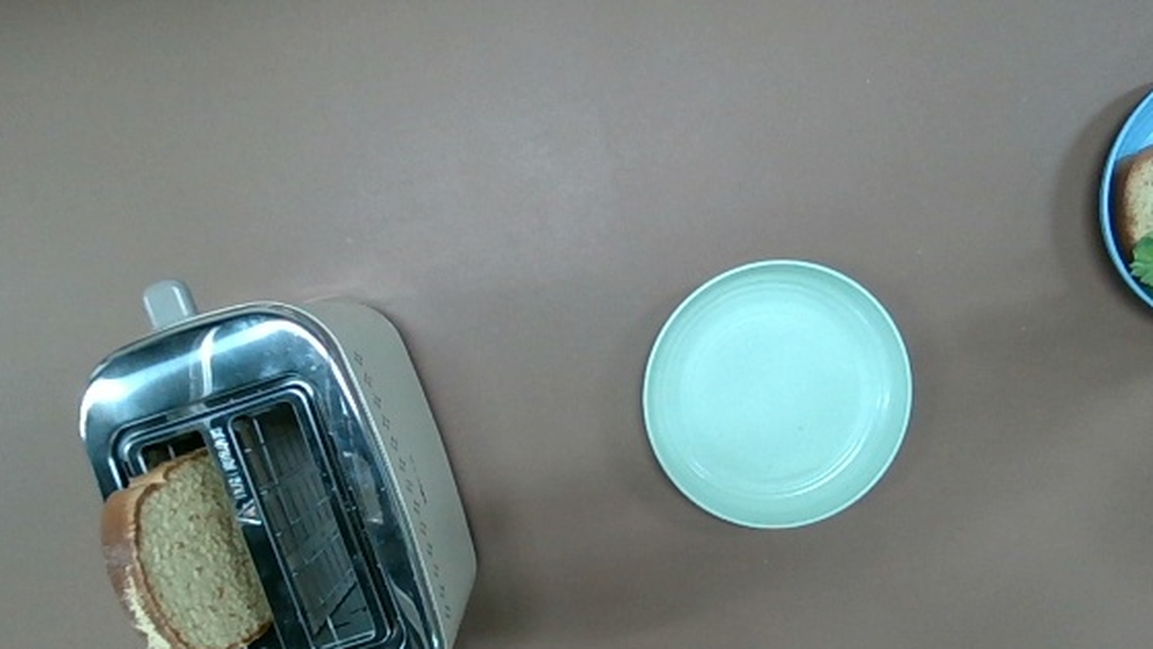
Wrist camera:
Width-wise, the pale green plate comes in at 19.7 cm.
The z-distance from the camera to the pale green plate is 60.2 cm.
